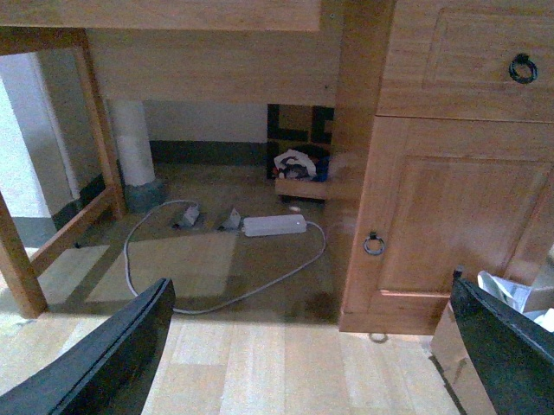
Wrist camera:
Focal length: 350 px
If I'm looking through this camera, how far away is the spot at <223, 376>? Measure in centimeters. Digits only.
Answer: 71.5
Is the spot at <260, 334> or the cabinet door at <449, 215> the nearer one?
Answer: cabinet door at <449, 215>
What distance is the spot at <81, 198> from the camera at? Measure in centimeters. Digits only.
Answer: 111.6
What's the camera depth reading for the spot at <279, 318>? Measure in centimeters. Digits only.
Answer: 84.5
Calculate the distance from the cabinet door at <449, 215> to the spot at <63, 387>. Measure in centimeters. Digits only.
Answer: 69.7
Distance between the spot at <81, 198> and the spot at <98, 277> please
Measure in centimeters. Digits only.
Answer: 30.9
